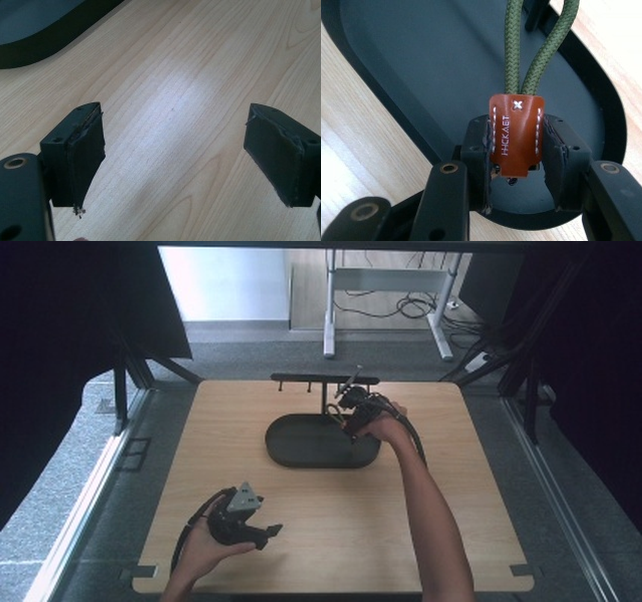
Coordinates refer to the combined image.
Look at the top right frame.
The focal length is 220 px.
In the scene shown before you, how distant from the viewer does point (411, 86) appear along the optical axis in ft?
0.656

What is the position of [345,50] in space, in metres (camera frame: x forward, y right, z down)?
(0.201, -0.120, -0.062)

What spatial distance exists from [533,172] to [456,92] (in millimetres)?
100

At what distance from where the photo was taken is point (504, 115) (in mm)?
93

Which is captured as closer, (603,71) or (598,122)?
(603,71)

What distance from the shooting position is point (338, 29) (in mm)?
201

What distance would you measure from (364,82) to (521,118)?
0.541 ft

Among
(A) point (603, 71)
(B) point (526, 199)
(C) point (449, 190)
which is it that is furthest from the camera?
(B) point (526, 199)

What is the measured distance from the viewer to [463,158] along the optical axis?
0.075 meters

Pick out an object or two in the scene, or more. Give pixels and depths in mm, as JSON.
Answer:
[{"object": "black oval tray", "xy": [435, 75], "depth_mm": 201}]

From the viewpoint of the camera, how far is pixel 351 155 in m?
0.196

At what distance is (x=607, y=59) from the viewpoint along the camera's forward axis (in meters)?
0.202

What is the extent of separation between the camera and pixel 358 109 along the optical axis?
0.198m

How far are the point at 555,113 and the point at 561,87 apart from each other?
2.5 cm

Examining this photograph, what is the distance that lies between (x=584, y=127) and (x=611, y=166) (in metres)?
0.138

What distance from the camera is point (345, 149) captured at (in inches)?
7.72

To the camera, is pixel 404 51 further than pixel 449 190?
Yes

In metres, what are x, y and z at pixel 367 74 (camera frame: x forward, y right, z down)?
(0.201, -0.101, -0.041)
